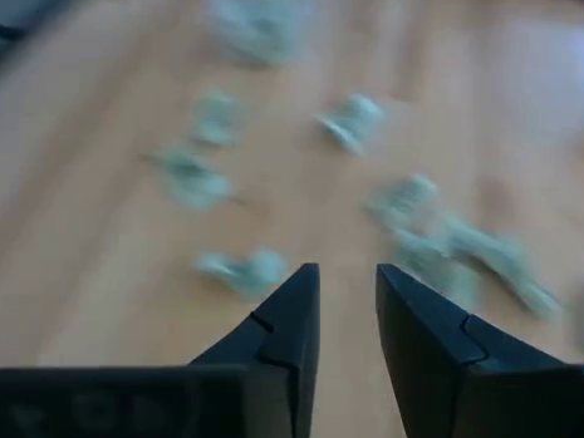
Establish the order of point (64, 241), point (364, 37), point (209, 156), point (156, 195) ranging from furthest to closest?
point (364, 37)
point (209, 156)
point (156, 195)
point (64, 241)

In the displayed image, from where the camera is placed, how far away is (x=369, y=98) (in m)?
0.34

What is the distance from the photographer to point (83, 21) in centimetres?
36.1

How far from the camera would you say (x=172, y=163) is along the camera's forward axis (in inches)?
10.85

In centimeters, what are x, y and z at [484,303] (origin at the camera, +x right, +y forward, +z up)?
(11.7, 24.2, -5.1)

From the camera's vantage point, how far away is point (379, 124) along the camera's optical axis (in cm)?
32.2

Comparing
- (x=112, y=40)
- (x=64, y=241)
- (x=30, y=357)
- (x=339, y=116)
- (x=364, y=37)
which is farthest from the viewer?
(x=364, y=37)

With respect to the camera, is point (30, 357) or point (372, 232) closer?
point (30, 357)

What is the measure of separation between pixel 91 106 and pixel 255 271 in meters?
0.18

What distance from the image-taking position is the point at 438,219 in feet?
0.90

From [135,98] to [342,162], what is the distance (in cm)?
16.3

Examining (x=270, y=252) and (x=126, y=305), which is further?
(x=270, y=252)

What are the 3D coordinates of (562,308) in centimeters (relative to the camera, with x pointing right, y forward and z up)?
(16.8, 24.4, -5.6)

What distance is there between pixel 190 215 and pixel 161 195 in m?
0.03

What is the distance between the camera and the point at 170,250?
246mm

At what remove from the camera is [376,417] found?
7.98 inches

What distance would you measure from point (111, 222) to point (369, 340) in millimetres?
168

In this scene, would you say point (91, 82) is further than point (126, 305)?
Yes

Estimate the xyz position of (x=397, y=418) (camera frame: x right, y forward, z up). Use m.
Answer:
(0.053, 0.203, -0.101)

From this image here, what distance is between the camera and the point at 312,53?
366 millimetres

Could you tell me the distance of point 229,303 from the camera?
23.0cm

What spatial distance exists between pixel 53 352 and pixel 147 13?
0.30 m

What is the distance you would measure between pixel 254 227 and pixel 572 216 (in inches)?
9.07
